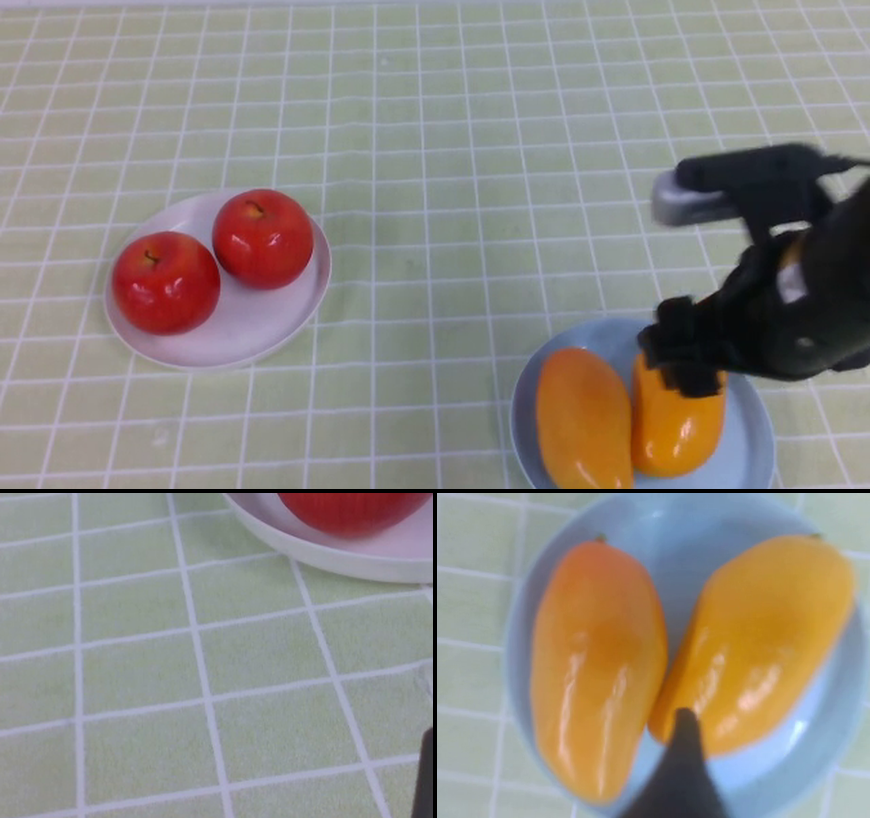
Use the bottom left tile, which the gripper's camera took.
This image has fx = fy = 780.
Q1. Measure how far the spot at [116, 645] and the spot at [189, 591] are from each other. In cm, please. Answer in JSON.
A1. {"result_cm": 4}

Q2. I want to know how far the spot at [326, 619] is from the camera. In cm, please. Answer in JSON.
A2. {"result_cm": 32}

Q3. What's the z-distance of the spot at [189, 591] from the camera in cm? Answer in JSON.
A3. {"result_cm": 34}

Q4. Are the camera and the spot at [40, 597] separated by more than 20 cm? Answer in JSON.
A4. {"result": true}

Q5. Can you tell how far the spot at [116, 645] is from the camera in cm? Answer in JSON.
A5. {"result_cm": 32}

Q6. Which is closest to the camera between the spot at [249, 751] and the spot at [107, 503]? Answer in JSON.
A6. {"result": "spot at [249, 751]"}

